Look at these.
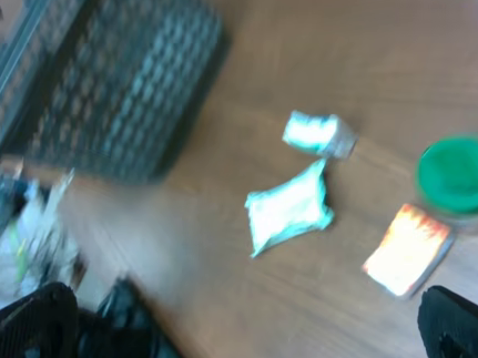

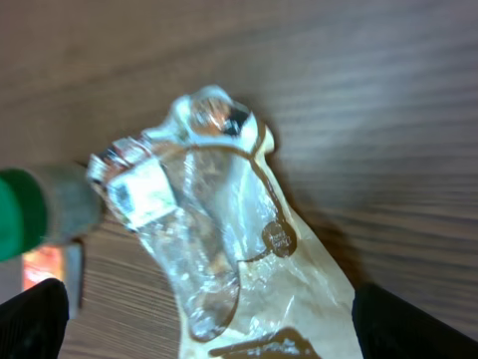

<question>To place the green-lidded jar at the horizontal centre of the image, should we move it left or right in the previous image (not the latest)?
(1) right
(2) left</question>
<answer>2</answer>
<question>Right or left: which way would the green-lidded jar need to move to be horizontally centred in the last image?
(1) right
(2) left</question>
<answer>1</answer>
